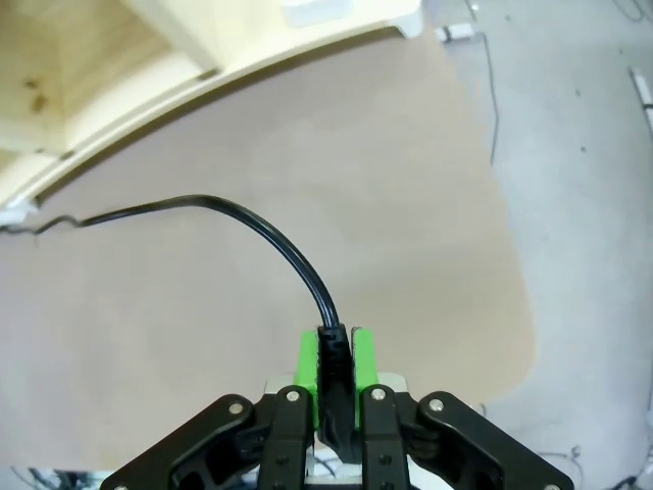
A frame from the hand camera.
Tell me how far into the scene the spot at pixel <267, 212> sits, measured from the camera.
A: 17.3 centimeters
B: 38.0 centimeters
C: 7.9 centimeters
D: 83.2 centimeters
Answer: B
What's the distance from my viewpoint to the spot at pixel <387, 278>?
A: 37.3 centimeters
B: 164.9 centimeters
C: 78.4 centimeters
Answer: A
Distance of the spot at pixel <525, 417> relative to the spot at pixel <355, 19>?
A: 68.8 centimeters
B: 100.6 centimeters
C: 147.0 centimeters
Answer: C
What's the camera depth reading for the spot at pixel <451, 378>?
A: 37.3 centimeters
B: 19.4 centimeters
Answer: A
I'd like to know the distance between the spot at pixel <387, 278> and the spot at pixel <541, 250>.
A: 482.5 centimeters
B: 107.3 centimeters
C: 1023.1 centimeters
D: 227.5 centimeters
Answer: B
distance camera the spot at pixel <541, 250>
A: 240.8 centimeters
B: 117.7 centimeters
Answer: B
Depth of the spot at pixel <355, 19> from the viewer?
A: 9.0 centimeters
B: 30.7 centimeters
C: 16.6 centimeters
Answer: B
